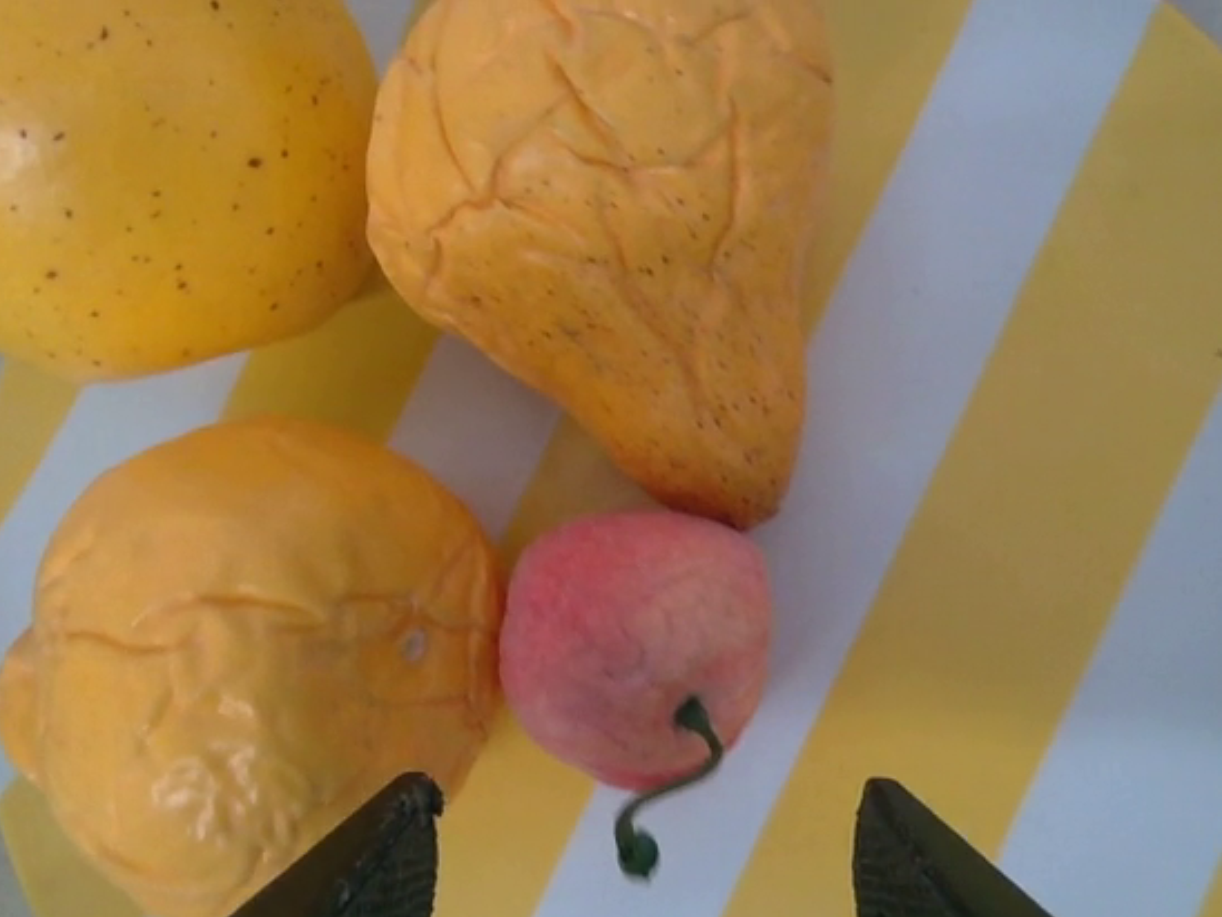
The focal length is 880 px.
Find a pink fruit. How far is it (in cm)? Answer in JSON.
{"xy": [636, 643], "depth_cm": 11.6}
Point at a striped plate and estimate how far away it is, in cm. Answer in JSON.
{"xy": [1093, 554], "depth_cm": 14.3}
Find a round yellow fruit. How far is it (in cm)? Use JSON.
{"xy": [134, 152], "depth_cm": 10.9}
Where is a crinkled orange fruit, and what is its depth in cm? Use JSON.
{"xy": [246, 643], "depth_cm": 10.0}
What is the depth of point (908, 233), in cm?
15.4
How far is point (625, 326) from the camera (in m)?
0.114
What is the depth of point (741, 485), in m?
0.126
